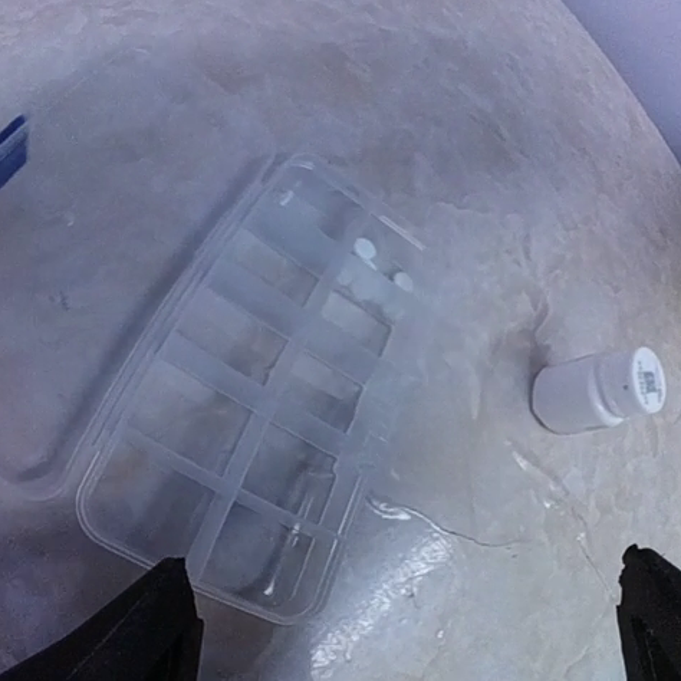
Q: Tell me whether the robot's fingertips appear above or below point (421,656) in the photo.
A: In the photo, the robot's fingertips are above point (421,656).
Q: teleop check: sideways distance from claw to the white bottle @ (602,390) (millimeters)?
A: Roughly 72 mm right.
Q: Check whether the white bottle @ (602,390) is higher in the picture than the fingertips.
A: Yes.
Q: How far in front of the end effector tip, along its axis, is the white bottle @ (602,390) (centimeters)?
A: 8.5 cm.
